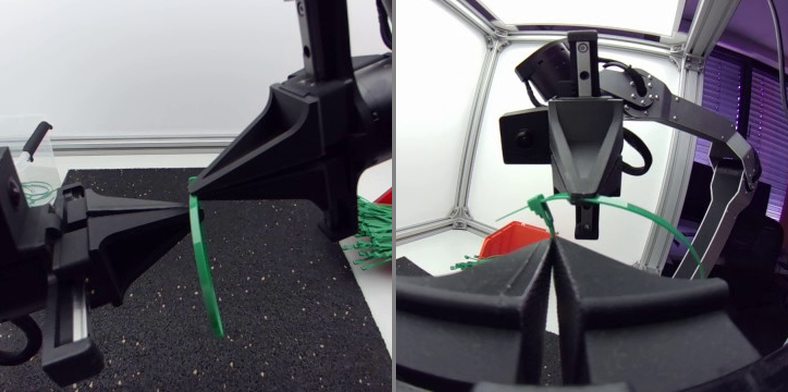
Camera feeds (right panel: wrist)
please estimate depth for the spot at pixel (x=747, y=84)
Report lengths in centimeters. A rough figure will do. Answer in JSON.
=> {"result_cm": 205}
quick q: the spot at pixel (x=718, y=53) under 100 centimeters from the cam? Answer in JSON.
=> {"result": false}
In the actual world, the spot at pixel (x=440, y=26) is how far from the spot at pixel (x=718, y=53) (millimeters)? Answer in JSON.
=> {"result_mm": 2725}
